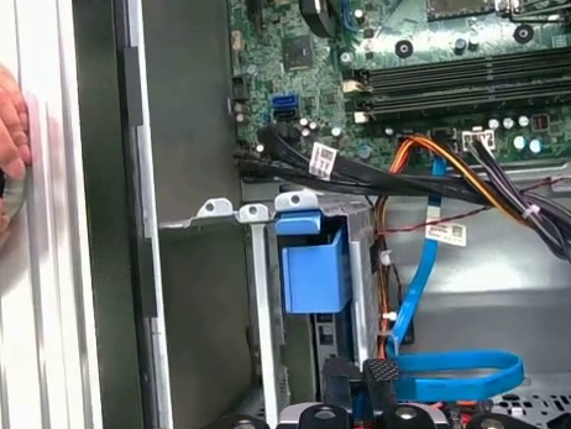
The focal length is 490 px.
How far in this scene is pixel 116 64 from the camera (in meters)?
0.20

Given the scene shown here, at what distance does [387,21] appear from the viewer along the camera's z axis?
1.041ft

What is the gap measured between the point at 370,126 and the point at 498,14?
0.356 feet

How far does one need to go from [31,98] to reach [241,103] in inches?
7.79

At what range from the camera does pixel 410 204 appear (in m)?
0.31

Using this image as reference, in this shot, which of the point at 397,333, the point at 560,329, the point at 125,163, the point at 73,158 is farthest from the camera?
the point at 73,158

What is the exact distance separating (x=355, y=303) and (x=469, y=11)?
0.700ft

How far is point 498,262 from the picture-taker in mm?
321

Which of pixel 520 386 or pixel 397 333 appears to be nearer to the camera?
pixel 397 333

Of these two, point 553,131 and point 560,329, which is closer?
point 553,131

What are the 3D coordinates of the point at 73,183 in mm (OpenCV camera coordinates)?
(-172, -26, 412)

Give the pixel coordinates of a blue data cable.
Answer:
(466, 373)

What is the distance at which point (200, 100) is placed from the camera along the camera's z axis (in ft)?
0.96

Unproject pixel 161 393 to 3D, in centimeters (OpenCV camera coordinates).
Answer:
(-4.9, 7.1, 20.3)

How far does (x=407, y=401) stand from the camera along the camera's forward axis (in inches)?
6.43

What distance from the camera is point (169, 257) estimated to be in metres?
0.25

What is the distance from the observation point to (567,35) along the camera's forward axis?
0.941 feet

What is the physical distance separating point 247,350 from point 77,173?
202 mm
